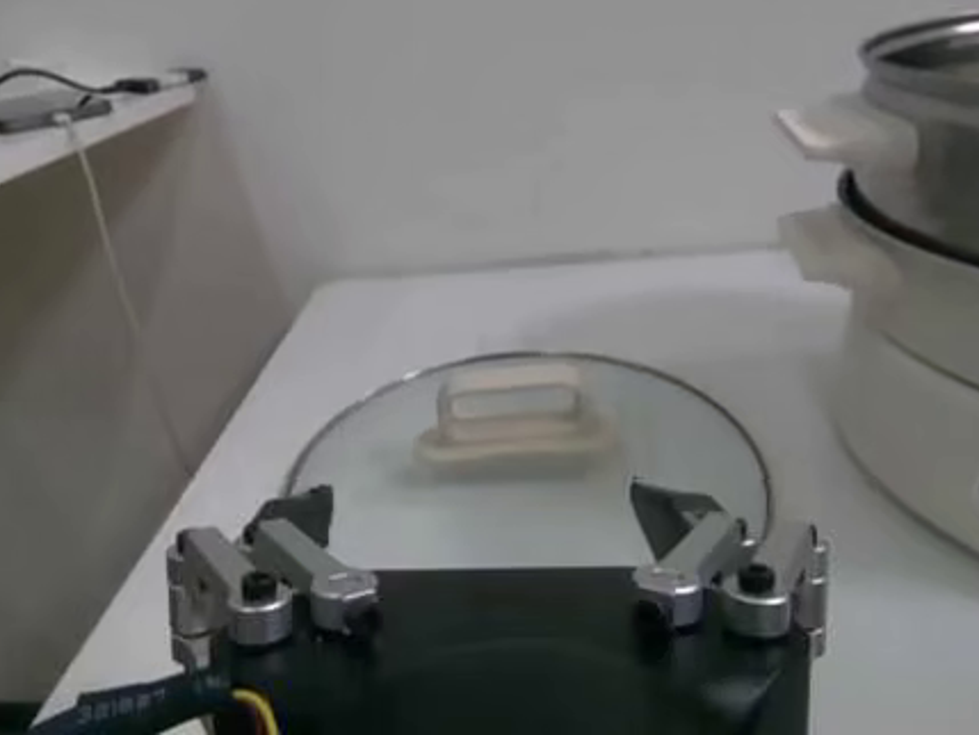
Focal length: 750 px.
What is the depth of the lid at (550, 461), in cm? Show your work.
Real size ≈ 28.4 cm
Opposite edges: (297, 461), (761, 461)
Size in the image = 761 - 297 = 464 px
Depth = focal length · real size / size in the image = 750 · 28.4 / 464 = 45.9 cm
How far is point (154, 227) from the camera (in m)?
0.79
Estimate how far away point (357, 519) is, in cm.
43.0
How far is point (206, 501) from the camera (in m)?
0.47
